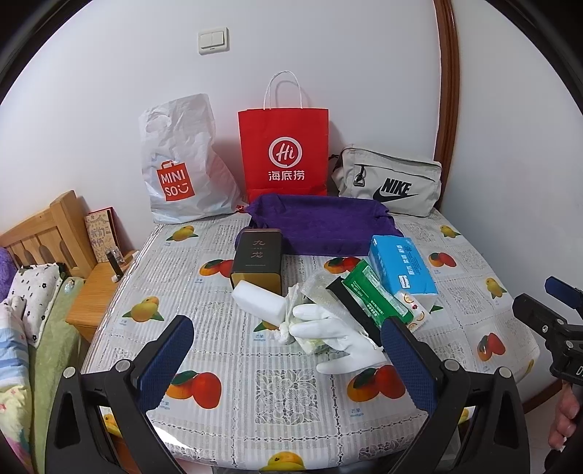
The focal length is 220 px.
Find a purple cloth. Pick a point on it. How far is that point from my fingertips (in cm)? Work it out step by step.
Where the fingertips would meet: pixel (287, 311), depth ≈ 13.1 cm
Purple cloth: pixel (328, 226), depth ≈ 53.4 cm
Ahead = object depth - fingertip depth = 53.4 - 13.1 = 40.3 cm
Right of the fingertips ≈ 9.9 cm
Down from the fingertips ≈ -10.1 cm
Total distance = √(ahead² + right² + down²) = √(40.3² + 9.9² + (-10.1)²) = 42.7 cm
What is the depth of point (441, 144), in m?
0.63
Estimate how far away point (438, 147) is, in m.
0.65
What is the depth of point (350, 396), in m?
0.23
